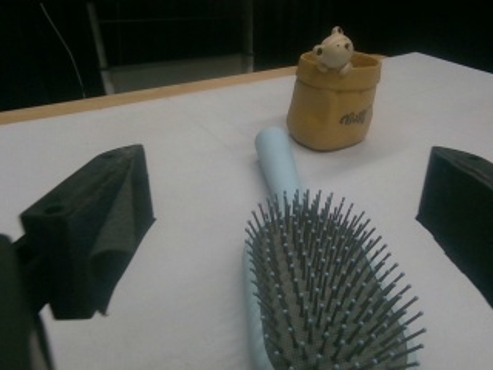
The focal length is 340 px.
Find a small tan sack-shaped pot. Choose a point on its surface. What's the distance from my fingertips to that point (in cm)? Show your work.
Where the fingertips would meet: pixel (285, 171), depth ≈ 10.8 cm
Small tan sack-shaped pot: pixel (333, 99), depth ≈ 29.1 cm
Forward = object depth - fingertip depth = 29.1 - 10.8 = 18.3 cm
Right of the fingertips ≈ 5.0 cm
Down from the fingertips ≈ -7.0 cm
Distance = √(forward² + right² + down²) = √(18.3² + 5.0² + (-7.0)²) = 20.2 cm
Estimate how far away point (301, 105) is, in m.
0.310
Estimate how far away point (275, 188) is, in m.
0.242
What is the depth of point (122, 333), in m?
0.161
